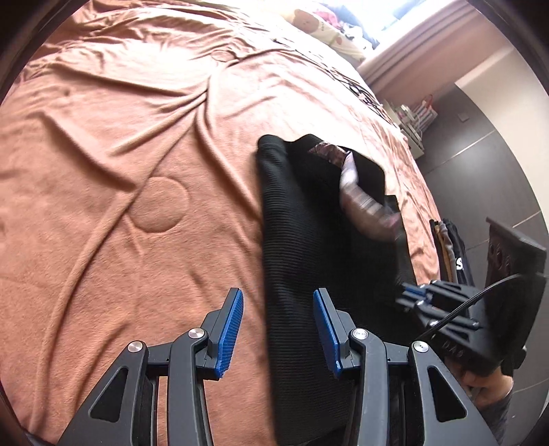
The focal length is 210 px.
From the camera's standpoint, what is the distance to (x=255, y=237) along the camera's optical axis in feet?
0.630

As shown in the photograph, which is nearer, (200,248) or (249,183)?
(200,248)

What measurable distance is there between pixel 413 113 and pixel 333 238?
1.701m

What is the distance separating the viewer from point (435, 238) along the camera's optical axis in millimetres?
479

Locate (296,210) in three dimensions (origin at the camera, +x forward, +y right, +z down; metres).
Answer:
(0.198, 0.020, -0.025)

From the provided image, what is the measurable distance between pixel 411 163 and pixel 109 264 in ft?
2.597

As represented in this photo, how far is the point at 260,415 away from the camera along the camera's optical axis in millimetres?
127

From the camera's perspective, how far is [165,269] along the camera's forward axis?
142mm

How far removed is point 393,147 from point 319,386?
654mm

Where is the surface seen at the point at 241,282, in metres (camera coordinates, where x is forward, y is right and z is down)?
(0.170, -0.029, 0.038)

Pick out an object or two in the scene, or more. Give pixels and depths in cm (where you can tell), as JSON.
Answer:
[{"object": "brown bedspread", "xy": [120, 171], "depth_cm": 13.8}, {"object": "black ribbed knit garment", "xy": [302, 247], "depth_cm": 18.8}, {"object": "small rack", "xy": [415, 120], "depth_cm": 120.4}, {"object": "patterned pillow", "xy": [326, 27]}, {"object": "dark tiled floor", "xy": [480, 154]}]

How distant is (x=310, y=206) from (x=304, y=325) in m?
0.118

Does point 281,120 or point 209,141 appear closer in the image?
point 209,141

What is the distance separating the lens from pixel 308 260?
0.615 feet

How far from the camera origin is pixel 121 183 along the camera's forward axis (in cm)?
13.7

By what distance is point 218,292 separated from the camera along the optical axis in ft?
0.514

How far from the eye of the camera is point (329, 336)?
80mm

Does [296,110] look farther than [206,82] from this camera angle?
Yes
